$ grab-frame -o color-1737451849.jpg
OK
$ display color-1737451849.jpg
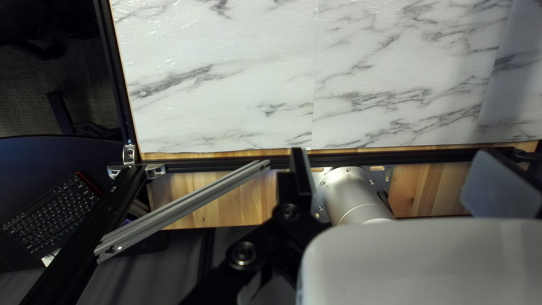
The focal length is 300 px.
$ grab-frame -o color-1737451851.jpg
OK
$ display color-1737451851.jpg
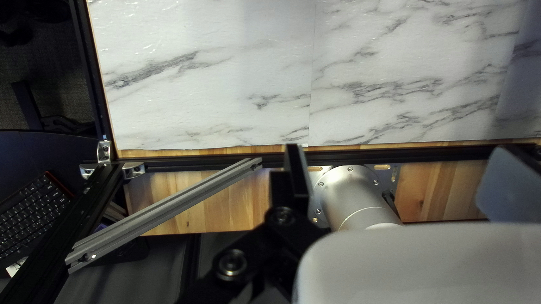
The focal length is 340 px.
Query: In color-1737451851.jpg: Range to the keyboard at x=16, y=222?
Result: 74.8cm
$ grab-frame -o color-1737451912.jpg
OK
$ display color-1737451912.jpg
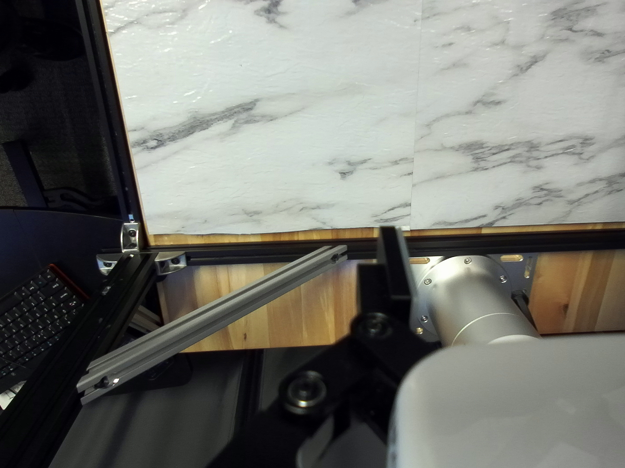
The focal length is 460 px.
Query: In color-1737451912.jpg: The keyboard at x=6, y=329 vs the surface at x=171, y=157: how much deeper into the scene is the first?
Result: 29.4cm
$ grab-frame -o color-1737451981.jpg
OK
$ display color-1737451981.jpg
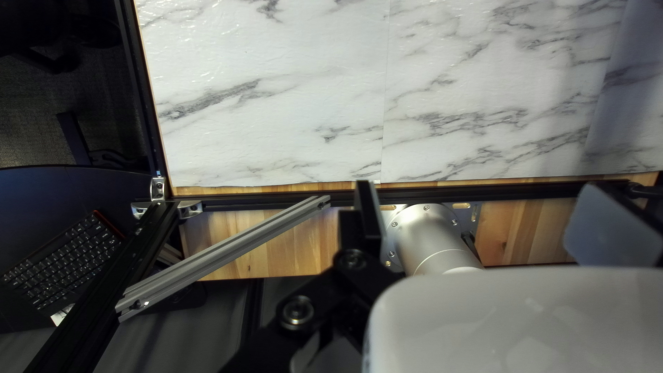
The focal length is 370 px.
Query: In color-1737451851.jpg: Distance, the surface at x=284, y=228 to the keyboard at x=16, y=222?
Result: 89.0cm
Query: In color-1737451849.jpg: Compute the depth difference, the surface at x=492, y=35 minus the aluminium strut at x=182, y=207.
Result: 7.9cm
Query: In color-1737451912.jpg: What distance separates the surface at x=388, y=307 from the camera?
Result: 10.7cm
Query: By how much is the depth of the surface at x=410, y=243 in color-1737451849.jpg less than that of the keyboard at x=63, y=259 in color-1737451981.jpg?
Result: 69.5cm
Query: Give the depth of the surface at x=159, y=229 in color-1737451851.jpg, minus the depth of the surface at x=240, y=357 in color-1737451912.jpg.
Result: -50.0cm
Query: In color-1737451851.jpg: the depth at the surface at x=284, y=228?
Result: 9.8cm
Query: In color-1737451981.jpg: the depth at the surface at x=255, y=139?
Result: 51.0cm
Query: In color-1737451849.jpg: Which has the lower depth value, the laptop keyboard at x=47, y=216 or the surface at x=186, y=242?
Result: the laptop keyboard at x=47, y=216
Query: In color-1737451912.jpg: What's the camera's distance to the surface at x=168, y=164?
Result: 50.7cm
